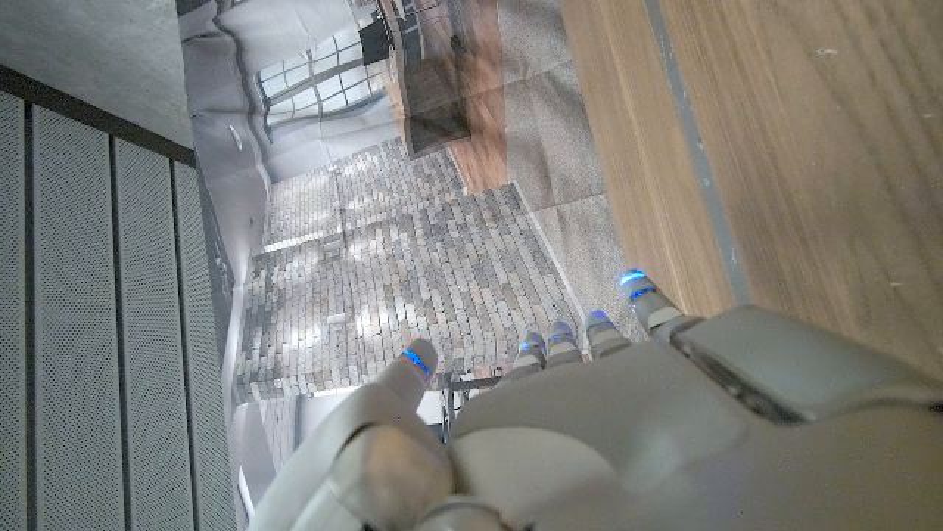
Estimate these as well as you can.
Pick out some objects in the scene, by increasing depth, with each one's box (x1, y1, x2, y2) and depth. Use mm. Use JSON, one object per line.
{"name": "gray perforated panel", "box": [115, 140, 193, 531], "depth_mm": 1173}
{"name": "gray perforated panel", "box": [175, 164, 236, 530], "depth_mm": 1284}

